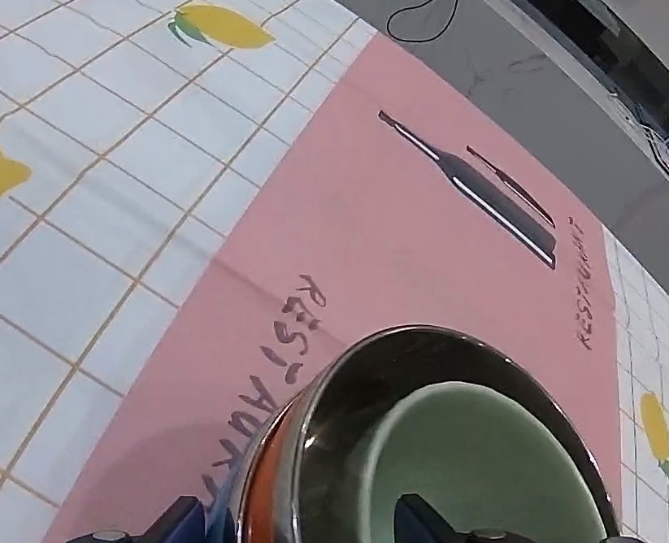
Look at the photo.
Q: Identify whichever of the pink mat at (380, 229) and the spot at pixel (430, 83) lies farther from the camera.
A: The spot at pixel (430, 83)
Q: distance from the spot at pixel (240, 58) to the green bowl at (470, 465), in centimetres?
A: 29.3 centimeters
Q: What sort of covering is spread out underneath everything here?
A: It's a white tablecloth with a grid of orange-brown lines and yellow lemons.
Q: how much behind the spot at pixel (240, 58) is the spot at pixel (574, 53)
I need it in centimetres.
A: 112.2 centimeters
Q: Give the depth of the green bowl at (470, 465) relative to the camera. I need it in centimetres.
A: 17.4 centimeters
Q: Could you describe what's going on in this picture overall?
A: A pink sheet with handwritten words and a drawing of a bottle-like shape lies on a patterned tablecloth. At the bottom, a shiny metal bowl with a green dish inside sits on the sheet, with dark gripper parts at the lower edge. A grey surface shows in the upper right.
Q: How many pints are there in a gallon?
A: Eight pints
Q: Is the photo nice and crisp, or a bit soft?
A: A bit soft
